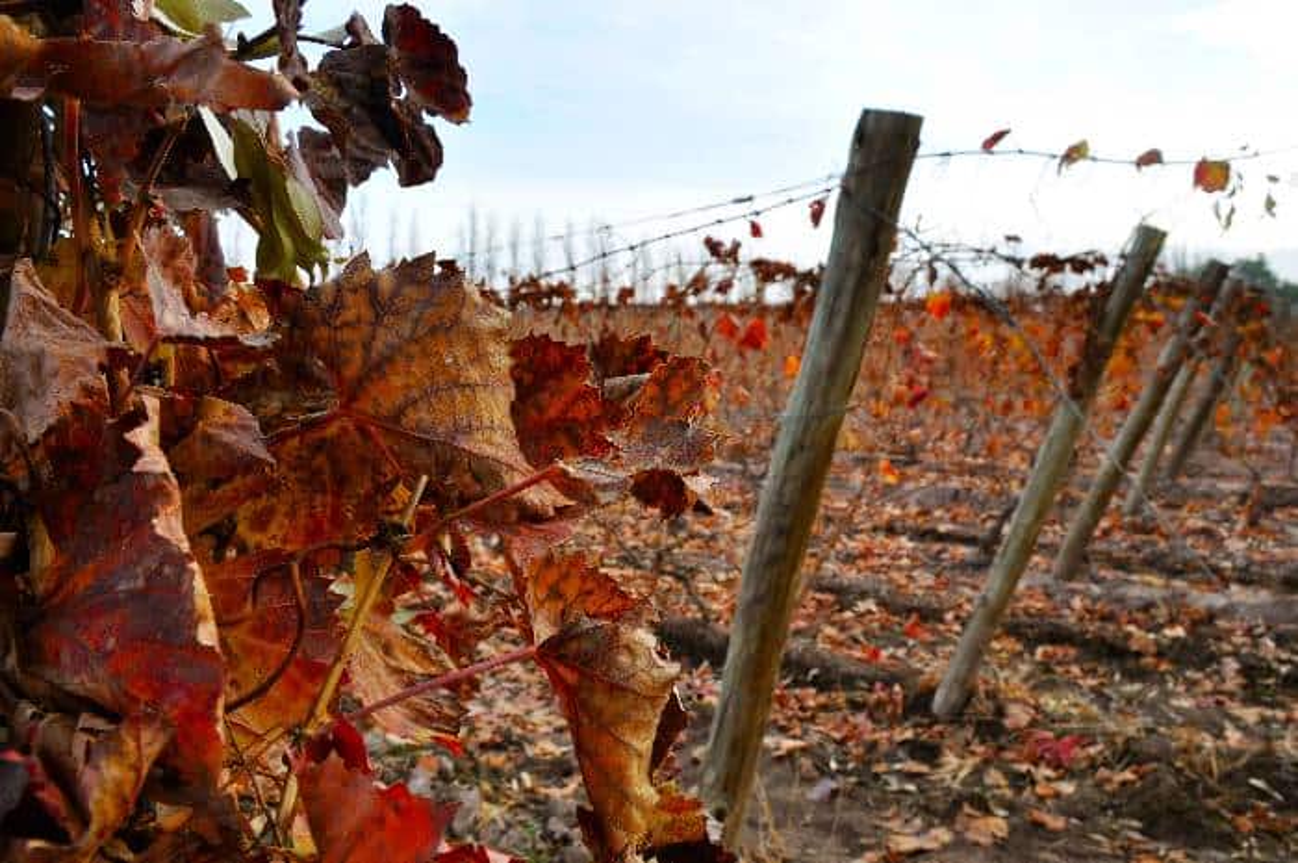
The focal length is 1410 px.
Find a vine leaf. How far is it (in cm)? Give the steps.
Pixel: (130, 598)
Opposite edges: (104, 431), (193, 784)
Size in pixels = sqrt((193 - 104)**2 + (784 - 431)**2) = 364 px
Physical size ~ 10.9 cm
Distance = focal length * physical size / size in pixels = 1410 * 10.9 / 364 = 42.2 cm
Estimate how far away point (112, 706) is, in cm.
42.5
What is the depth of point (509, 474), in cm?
52.6
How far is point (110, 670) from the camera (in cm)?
42.4
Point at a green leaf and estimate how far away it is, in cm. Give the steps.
Pixel: (279, 210)
Opposite edges: (241, 119), (308, 273)
Size in pixels = sqrt((308 - 241)**2 + (273 - 119)**2) = 168 px
Physical size ~ 7.0 cm
Distance = focal length * physical size / size in pixels = 1410 * 7.0 / 168 = 58.8 cm
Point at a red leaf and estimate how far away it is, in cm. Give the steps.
Pixel: (156, 75)
Opposite edges: (30, 64), (295, 90)
Size in pixels = sqrt((295 - 30)**2 + (90 - 64)**2) = 266 px
Physical size ~ 8.2 cm
Distance = focal length * physical size / size in pixels = 1410 * 8.2 / 266 = 43.5 cm
